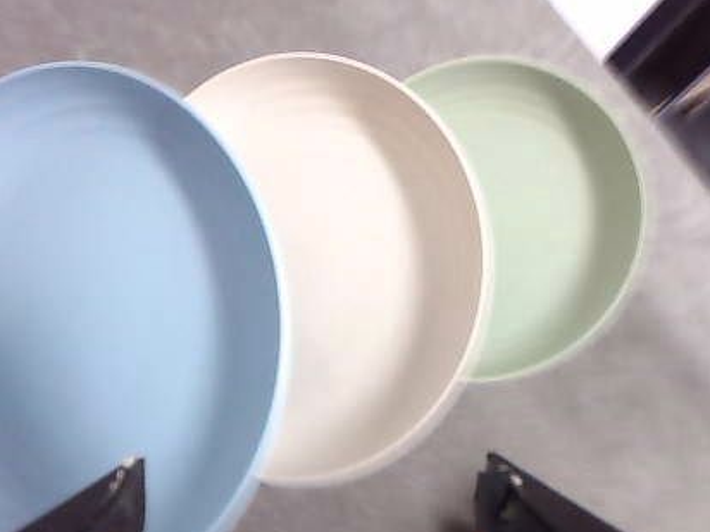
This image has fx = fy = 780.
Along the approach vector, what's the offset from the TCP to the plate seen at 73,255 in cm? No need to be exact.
20
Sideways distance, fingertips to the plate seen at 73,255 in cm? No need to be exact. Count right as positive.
-10
